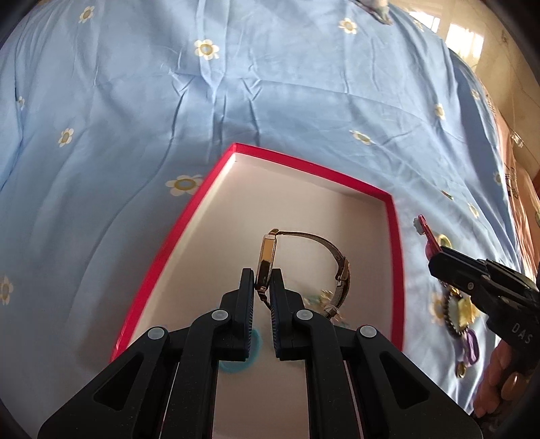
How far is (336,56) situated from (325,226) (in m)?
0.378

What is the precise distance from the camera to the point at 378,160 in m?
0.291

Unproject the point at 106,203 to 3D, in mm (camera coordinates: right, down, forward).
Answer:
(-188, -23, 202)

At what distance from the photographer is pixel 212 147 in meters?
0.287

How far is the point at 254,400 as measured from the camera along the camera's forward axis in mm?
112

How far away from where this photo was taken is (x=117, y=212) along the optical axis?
0.596 feet

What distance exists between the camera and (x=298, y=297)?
0.093m

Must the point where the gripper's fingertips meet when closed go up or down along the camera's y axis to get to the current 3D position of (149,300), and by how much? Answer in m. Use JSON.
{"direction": "down", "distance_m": 0.025}

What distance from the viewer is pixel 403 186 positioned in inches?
10.38

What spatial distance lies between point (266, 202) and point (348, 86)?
33.6 cm

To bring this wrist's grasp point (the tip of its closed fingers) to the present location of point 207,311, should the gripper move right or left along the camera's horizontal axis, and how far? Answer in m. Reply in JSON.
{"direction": "left", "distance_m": 0.042}

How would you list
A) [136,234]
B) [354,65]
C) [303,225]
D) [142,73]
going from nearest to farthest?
[136,234] < [303,225] < [142,73] < [354,65]

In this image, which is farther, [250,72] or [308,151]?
[250,72]

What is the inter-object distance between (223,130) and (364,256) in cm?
26.4

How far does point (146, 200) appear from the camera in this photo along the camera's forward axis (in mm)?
198

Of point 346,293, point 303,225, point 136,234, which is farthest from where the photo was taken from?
point 303,225

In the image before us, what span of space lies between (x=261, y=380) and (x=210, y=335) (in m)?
0.098

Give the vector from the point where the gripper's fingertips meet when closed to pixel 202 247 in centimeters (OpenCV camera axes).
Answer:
(-5.2, -1.2, 5.2)

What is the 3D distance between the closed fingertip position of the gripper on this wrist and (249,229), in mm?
77

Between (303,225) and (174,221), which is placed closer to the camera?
(174,221)

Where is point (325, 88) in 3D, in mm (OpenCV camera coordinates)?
(130, -265, 340)

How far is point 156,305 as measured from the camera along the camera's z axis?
5.66 inches

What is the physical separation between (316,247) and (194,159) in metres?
0.196

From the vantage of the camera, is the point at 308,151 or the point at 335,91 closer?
the point at 308,151

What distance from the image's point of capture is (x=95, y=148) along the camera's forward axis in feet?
0.837

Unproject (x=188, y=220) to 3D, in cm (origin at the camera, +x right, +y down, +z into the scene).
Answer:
(-6.4, -0.2, 17.6)

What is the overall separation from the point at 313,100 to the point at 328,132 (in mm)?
87
